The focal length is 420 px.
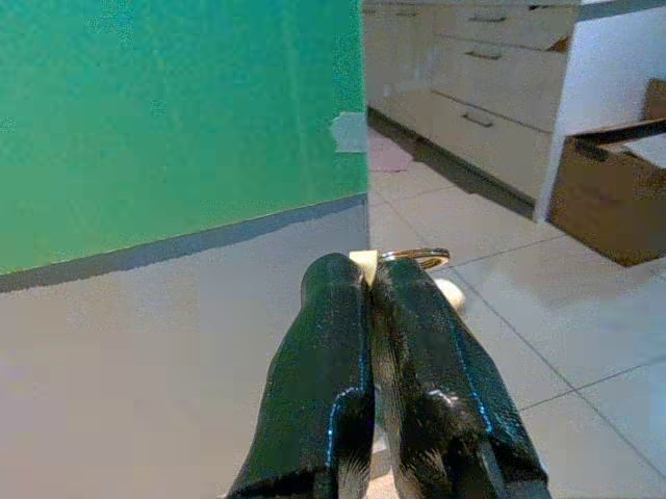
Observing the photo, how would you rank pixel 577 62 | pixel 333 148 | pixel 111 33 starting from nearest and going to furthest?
1. pixel 111 33
2. pixel 333 148
3. pixel 577 62

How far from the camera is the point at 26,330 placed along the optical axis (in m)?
0.464

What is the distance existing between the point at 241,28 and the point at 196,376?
432mm

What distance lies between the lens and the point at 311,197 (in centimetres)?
47.7

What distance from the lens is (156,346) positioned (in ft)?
1.715

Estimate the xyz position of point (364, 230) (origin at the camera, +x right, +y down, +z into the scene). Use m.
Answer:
(0.038, -0.020, 0.525)

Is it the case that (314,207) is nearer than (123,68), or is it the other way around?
(123,68)

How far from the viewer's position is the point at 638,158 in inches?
41.81

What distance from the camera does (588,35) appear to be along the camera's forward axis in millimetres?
1109

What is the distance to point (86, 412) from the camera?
21.55 inches

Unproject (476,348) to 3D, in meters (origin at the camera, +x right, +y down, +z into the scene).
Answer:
(0.022, 0.016, 0.066)

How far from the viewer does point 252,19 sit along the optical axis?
37.3 centimetres

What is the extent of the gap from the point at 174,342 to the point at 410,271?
50.7 cm

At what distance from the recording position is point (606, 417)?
845mm

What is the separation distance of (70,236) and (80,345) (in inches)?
5.89

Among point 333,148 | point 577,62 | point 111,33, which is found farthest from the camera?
point 577,62

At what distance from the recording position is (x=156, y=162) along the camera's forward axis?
0.409 meters

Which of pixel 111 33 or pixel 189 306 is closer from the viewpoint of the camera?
pixel 111 33

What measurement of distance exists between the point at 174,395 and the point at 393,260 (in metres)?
0.571

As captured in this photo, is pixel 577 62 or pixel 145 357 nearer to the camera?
pixel 145 357

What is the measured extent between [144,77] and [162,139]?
57 mm

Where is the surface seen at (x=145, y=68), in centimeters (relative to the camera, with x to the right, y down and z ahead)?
(-16.7, -15.8, 36.7)

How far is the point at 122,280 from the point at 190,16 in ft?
0.927
